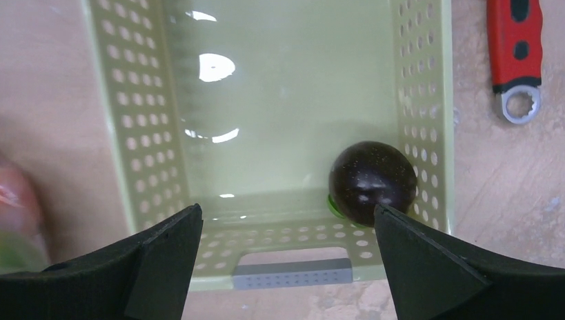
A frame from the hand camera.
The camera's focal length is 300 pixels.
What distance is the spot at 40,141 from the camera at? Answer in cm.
28.5

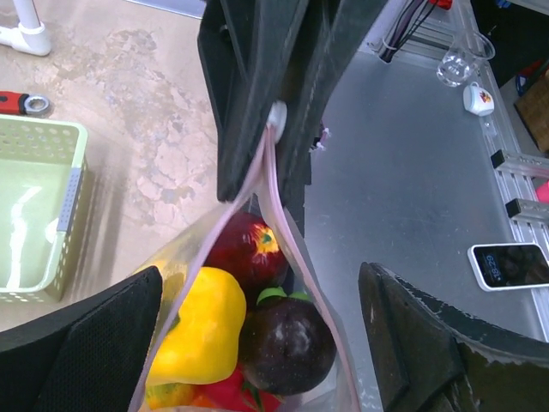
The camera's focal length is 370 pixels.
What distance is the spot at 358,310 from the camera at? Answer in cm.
50.8

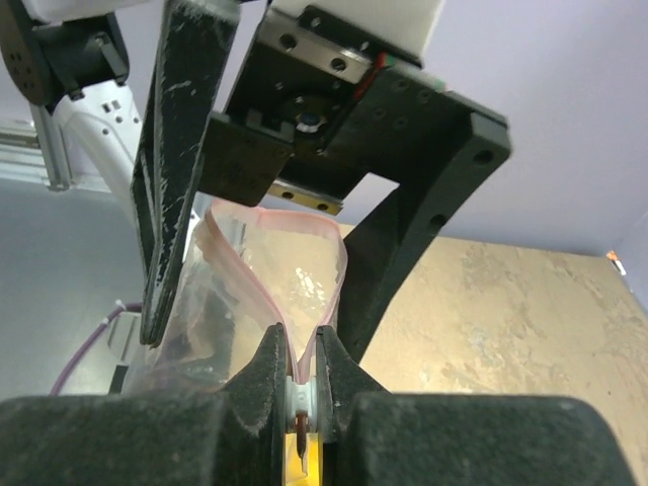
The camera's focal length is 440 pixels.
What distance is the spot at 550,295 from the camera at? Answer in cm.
75.9

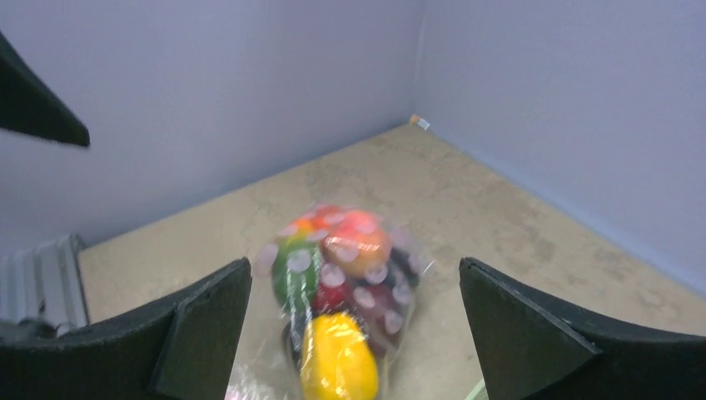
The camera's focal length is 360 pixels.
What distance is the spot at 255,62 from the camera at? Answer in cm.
60.3

